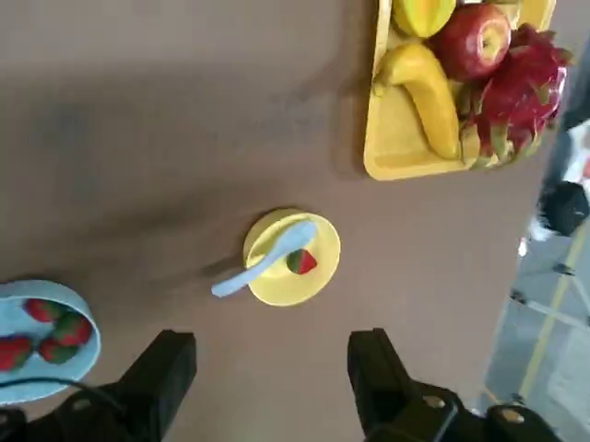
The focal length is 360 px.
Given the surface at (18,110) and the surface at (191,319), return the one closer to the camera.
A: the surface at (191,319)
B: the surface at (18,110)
B
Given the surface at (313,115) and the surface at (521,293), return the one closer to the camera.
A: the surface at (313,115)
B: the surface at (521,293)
A
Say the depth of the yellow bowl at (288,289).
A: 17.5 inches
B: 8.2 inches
A
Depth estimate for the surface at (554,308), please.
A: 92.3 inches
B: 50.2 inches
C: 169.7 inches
A
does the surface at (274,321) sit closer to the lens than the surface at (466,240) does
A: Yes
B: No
A
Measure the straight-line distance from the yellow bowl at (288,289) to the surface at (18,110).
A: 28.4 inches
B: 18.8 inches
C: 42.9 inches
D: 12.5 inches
D
